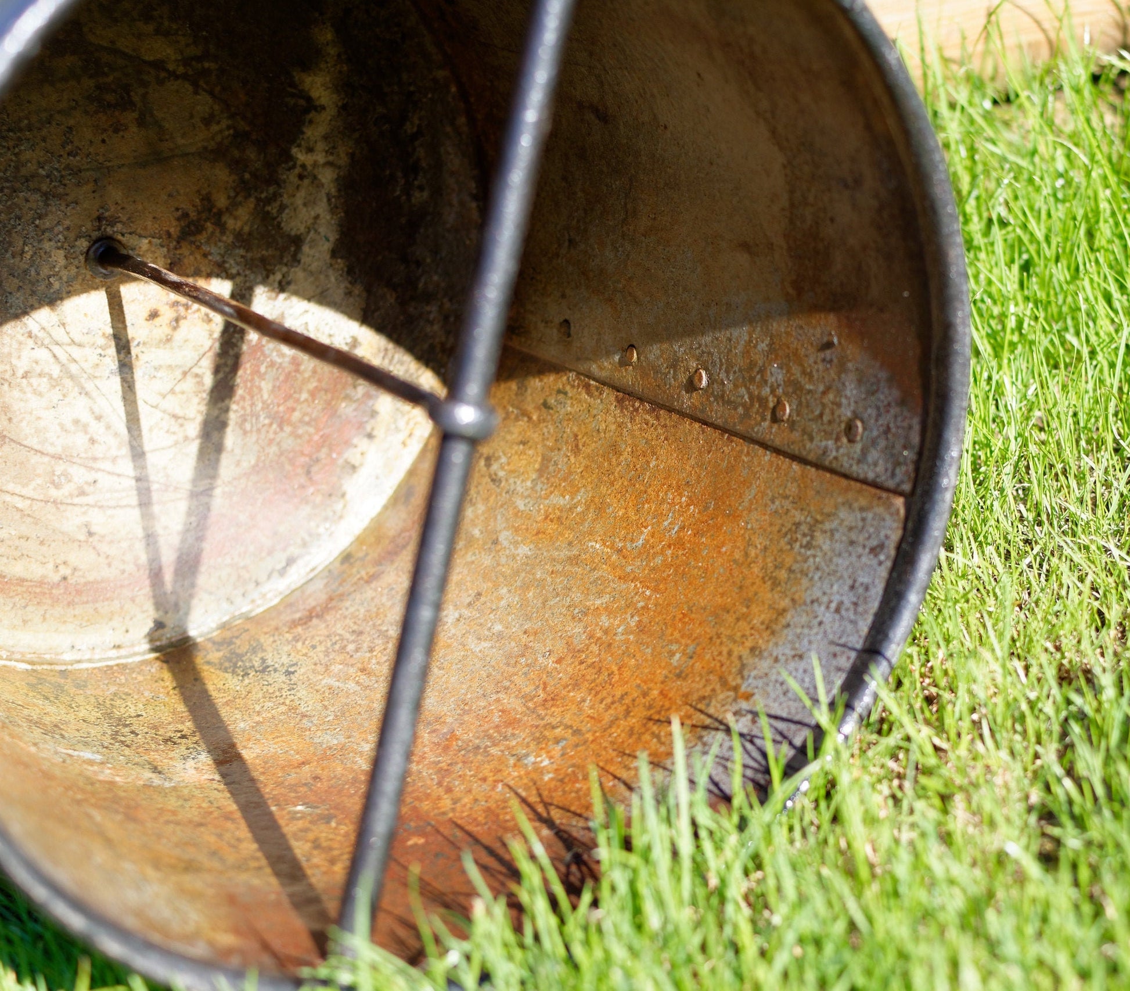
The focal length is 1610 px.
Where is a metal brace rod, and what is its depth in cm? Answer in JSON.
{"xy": [249, 319], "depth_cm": 65.1}
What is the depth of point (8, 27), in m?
0.442
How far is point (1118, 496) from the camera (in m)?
0.672
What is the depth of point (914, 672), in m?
0.616
